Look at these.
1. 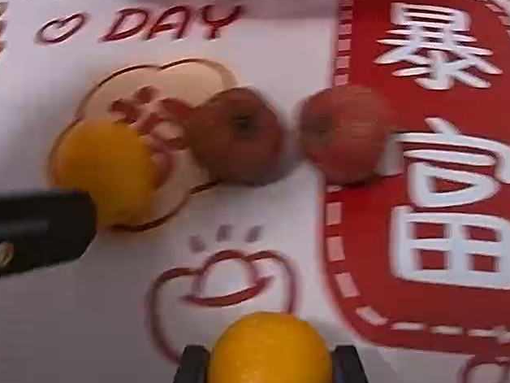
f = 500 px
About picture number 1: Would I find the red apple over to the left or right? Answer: Right.
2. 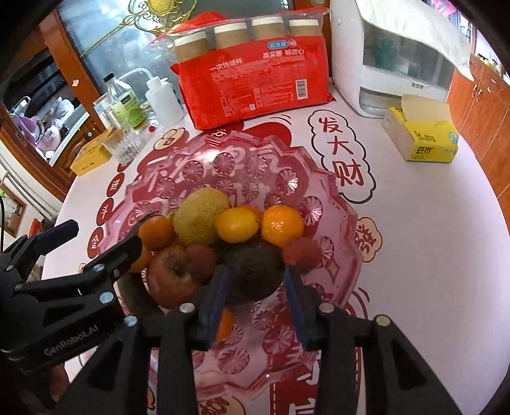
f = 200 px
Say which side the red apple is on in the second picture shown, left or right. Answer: Left.
